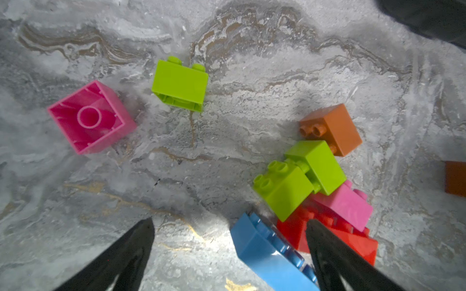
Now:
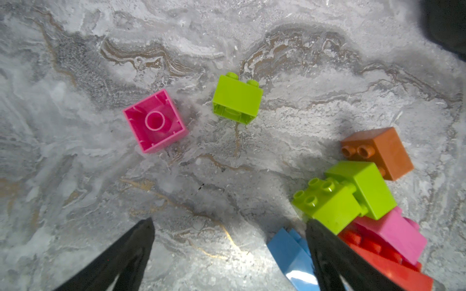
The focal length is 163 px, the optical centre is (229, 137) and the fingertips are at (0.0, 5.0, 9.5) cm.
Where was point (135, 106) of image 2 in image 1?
[63, 102]
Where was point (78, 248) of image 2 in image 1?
[23, 263]
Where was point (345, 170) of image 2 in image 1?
[300, 150]
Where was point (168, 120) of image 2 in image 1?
[109, 114]
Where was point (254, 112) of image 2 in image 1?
[200, 99]
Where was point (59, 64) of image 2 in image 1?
out of view
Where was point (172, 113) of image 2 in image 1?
[110, 107]
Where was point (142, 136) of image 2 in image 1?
[77, 136]
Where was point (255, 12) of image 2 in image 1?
out of view
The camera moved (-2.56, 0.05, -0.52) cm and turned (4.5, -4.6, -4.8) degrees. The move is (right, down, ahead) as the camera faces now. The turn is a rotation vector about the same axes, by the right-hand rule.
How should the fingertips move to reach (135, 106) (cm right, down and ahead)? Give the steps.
In image 1: (63, 102)
Lens distortion: small
Without the rotation = (63, 102) rotated by (-4.5, 4.6, 4.8) degrees = (93, 105)
Disparity in x = 93 − 135 = -42 px
Pixels from centre = 93 − 229 = -136 px
Depth = (focal length × move right − pixels from centre × move ahead) / disparity = (163 × (-2.56) − (-136) × (-0.52)) / (-42) = (-417.28 − 70.72) / (-42) = -488 / (-42) = 11.6 cm
Right of the camera = (x − centre x) × depth / focal length = (135 − 229) × 11.6 / 163 = -6.7 cm
Down from the camera = (y − centre y) × depth / focal length = (106 − 137) × 11.6 / 163 = -2.2 cm
From the fingertips = (right, down, depth) − fingertips = (-6.7, -2.2, 11.6) − (0.0, 5.0, 9.5) = (-6.7, -7.2, 2.1) cm
Between the fingers? no
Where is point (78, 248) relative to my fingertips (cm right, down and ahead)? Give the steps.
In image 1: (23, 263)
Lens distortion: small
Without the rotation = (23, 263) rotated by (-4.5, 4.6, 4.8) degrees = (34, 254)
Disparity in x = 34 − 78 = -44 px
Pixels from centre = 34 − 229 = -195 px
Depth = (focal length × move right − pixels from centre × move ahead) / disparity = (163 × (-2.56) − (-195) × (-0.52)) / (-44) = (-417.28 − 101.4) / (-44) = -518.68 / (-44) = 11.8 cm
Right of the camera ≈ -10.9 cm
Down from the camera ≈ 7.6 cm
From the fingertips = (right, down, depth) − fingertips = (-10.9, 7.6, 11.8) − (0.0, 5.0, 9.5) = (-10.9, 2.6, 2.3) cm
Between the fingers? no
